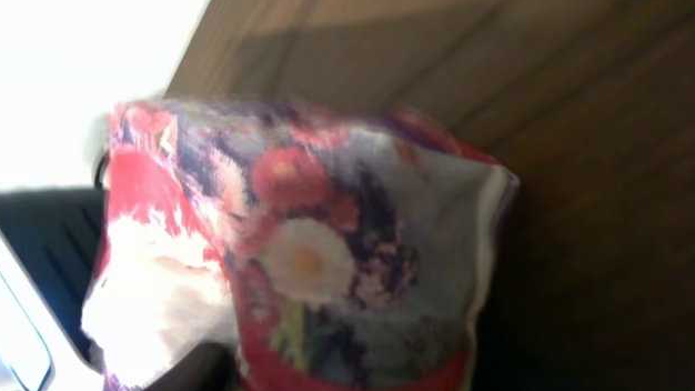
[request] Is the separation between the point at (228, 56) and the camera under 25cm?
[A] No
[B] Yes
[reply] B
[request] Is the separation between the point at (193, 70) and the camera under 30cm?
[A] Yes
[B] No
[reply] A
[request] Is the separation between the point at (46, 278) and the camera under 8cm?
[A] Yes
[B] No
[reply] B
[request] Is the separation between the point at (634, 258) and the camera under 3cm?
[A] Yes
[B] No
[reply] B
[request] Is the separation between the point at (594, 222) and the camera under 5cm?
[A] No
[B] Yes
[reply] A
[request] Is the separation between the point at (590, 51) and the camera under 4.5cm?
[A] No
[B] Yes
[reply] A
